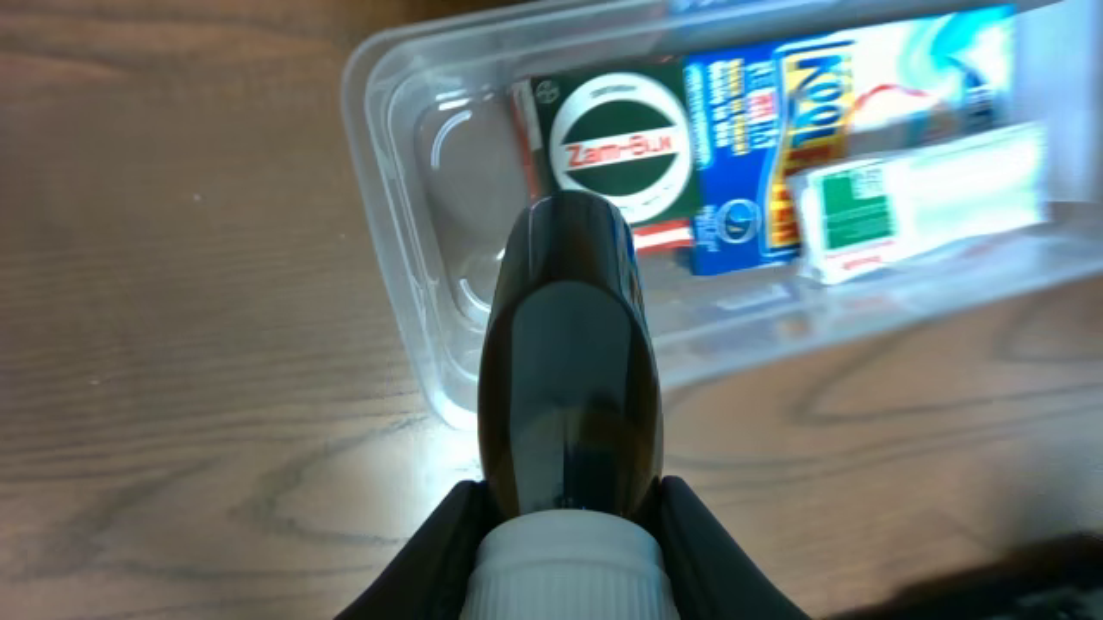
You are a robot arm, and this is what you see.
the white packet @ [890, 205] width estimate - 0.047 meters
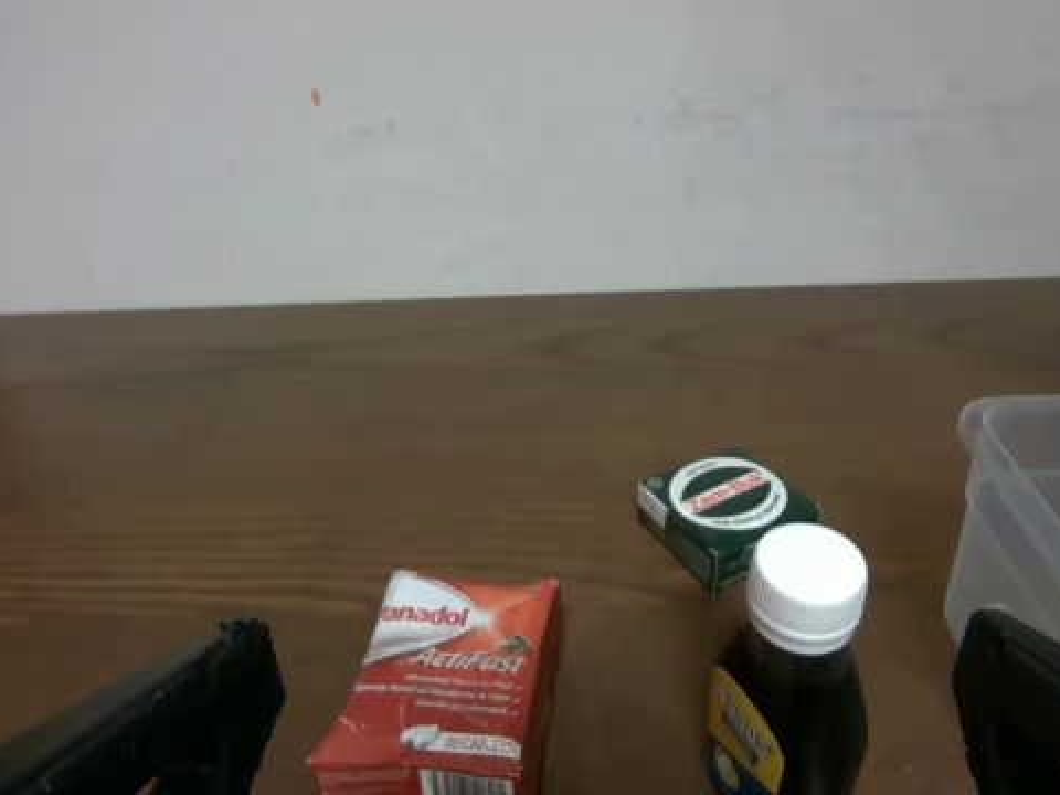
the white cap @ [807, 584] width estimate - 0.028 meters
